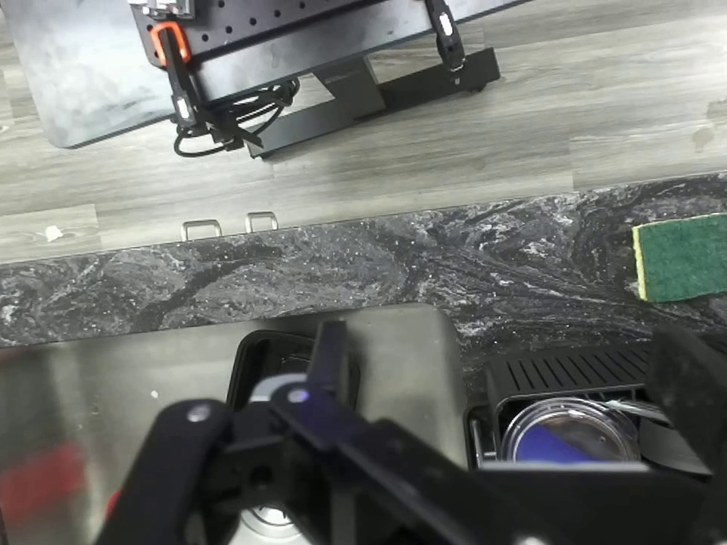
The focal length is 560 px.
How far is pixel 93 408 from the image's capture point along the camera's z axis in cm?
75.4

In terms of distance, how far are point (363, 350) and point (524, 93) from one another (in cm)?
92.4

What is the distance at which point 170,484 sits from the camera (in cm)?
9.1

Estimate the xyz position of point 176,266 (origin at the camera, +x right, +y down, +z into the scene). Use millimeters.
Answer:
(-184, -6, 562)

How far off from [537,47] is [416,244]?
101.9cm

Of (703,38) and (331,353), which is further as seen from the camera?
(703,38)

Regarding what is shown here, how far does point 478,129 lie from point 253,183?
0.608 meters

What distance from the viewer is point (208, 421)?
0.106 meters

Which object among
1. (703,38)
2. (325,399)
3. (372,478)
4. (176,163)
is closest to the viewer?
(372,478)

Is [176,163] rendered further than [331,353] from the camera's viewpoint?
Yes

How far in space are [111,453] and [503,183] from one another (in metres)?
1.039

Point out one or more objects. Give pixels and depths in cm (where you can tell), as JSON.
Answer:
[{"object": "clear lid", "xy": [569, 431]}, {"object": "sponge", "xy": [686, 258], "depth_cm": 47.8}]

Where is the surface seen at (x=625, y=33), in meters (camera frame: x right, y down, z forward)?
(0.620, -0.565, 1.278)

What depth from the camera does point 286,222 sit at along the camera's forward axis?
149.7 centimetres

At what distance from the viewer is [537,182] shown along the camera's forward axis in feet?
4.497

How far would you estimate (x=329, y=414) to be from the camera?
0.109 meters

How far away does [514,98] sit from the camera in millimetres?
1353

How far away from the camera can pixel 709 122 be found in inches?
49.93
